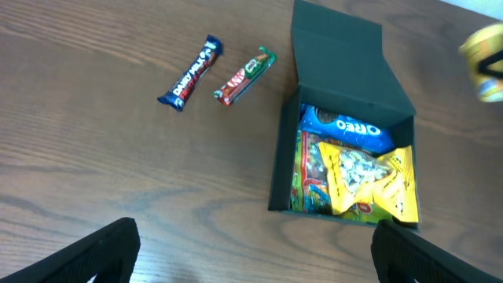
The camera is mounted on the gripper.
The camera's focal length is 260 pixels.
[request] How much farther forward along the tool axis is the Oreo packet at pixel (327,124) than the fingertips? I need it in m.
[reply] 0.302
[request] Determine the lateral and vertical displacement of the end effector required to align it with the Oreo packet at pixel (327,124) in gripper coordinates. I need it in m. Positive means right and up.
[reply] 0.116, -0.080
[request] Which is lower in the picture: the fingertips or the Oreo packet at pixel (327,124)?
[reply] the fingertips
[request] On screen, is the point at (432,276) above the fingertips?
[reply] no
